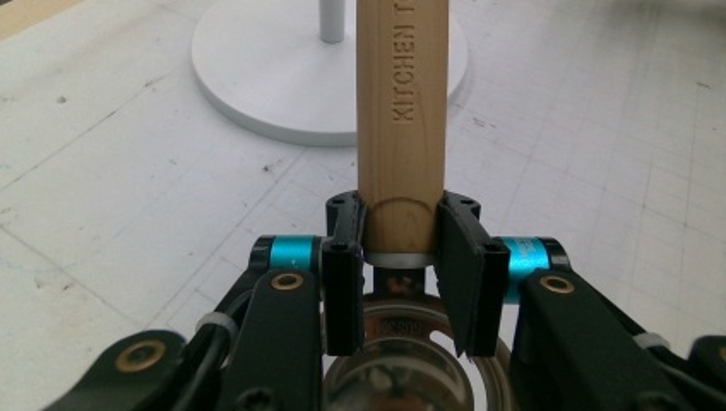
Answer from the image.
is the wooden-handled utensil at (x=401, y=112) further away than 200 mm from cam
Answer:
no
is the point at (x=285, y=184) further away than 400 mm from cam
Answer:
no
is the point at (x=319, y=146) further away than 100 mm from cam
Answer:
yes
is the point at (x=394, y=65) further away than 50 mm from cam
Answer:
yes
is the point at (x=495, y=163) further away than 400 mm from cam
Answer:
no
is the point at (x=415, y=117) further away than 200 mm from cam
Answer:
no
